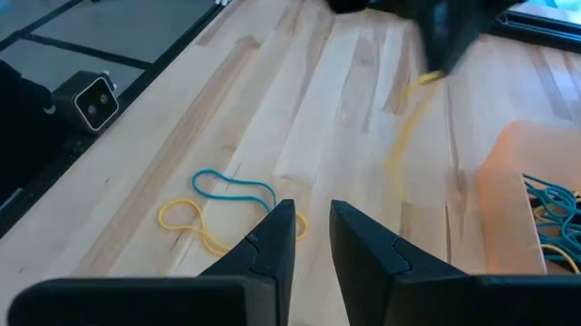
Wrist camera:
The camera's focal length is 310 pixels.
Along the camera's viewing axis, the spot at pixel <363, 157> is 33 cm out.
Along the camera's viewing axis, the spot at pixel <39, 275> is 23 cm out.
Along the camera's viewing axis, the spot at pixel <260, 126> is 35 cm out.
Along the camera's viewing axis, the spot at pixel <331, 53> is 46 cm out.
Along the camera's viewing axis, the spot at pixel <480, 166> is 34 cm out.
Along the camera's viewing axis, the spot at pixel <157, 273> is 24 cm out.
